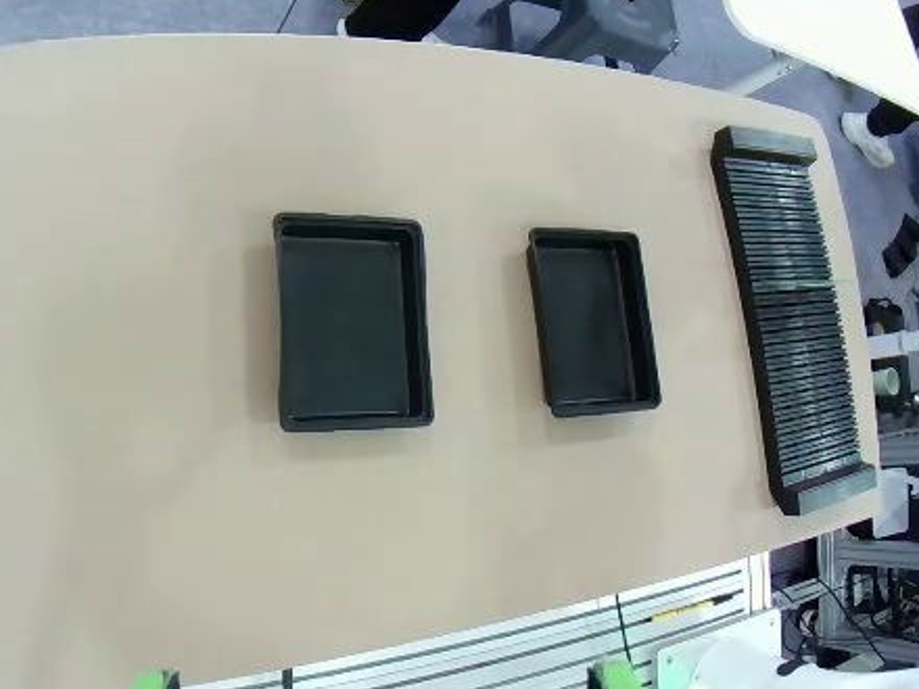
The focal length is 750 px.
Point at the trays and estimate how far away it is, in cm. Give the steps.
Pixel: (354, 322)
Edges: (351, 218), (356, 429)
Size in pixels = sqrt((356 - 351)^2 + (429 - 218)^2) = 211 px
Actual size ≈ 19.0 cm
Depth = focal length * actual size / size in pixels = 750 * 19.0 / 211 = 67.5 cm
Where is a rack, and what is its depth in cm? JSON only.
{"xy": [792, 318], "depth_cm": 84.3}
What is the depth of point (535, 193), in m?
0.741
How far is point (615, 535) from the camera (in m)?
0.764
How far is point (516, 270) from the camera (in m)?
0.732
